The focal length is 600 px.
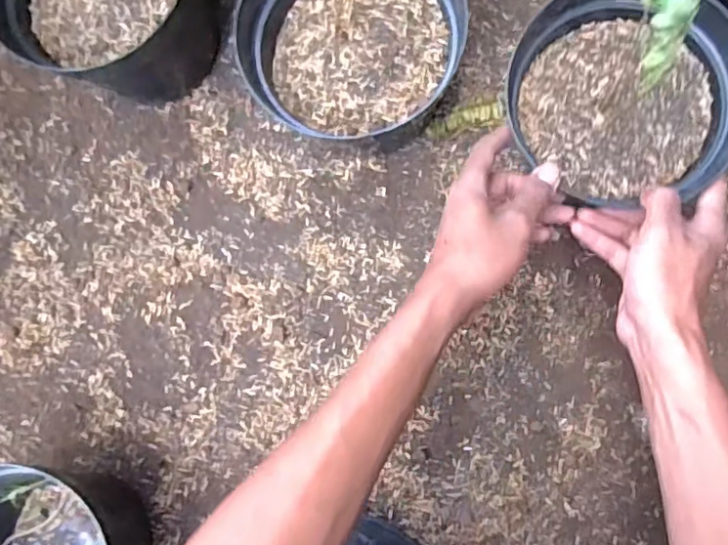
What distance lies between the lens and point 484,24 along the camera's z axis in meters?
0.562

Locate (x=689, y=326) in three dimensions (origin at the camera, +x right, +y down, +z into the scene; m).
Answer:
(0.204, 0.034, 0.363)

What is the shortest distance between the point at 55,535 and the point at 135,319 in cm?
20.3

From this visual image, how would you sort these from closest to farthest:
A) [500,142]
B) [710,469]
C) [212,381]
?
1. [710,469]
2. [500,142]
3. [212,381]

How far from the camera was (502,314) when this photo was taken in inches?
21.18

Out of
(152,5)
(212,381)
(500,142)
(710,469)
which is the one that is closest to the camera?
(710,469)

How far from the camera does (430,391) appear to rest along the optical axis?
0.541m

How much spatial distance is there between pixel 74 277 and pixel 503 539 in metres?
0.462

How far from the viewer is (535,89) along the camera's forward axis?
461 mm

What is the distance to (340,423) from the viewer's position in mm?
318

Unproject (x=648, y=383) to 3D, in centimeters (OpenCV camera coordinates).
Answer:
(18.6, 7.3, 38.1)

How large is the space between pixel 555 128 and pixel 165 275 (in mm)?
370

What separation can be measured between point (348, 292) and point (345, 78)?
0.192m

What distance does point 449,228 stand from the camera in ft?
1.288

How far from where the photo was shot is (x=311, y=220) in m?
0.562

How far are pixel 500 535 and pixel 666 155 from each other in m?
0.350

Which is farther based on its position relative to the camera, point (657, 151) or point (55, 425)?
point (55, 425)

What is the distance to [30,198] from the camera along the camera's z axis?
1.935 ft

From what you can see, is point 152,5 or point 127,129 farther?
point 127,129

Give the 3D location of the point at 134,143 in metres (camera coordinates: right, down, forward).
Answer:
(-0.220, -0.125, 0.586)

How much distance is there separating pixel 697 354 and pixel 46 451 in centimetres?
55.2

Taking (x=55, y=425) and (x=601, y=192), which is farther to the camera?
(x=55, y=425)

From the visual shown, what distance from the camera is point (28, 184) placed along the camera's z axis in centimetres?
59.1
